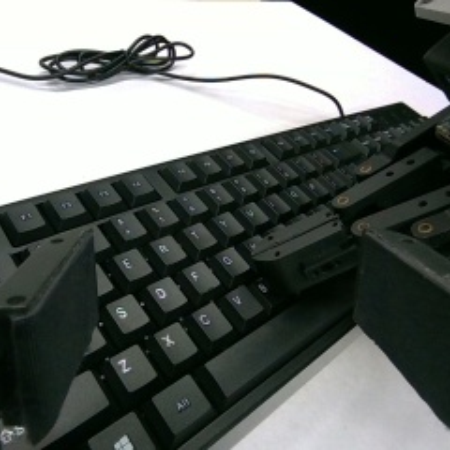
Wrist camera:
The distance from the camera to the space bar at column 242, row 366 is 15.7 cm.
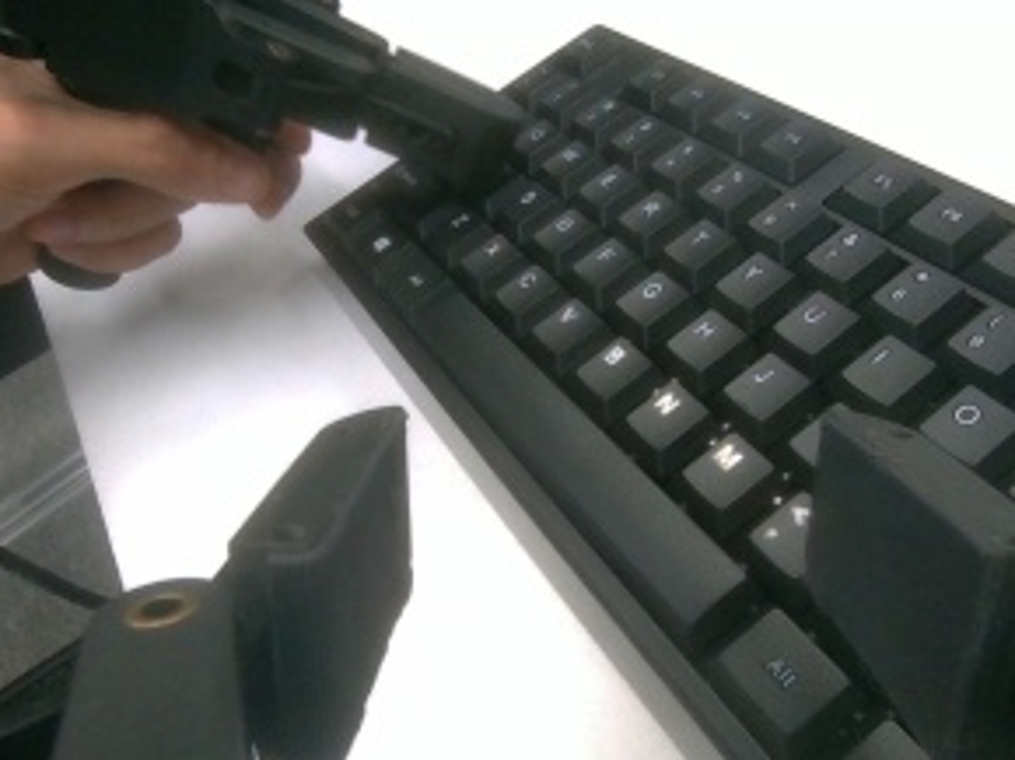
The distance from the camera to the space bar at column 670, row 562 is 14.4 cm.
